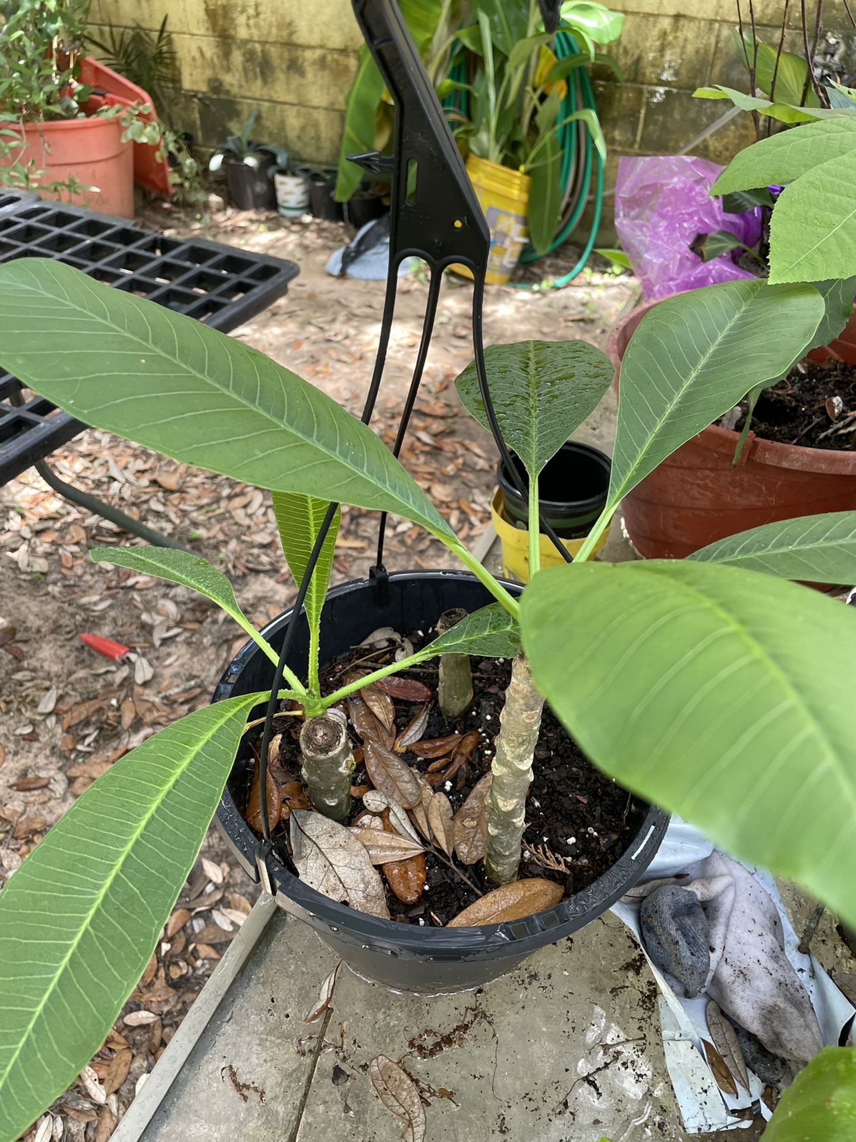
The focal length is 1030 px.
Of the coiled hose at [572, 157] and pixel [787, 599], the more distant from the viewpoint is the coiled hose at [572, 157].
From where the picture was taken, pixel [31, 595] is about 1.22 meters away.
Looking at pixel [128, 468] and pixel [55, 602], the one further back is pixel [128, 468].
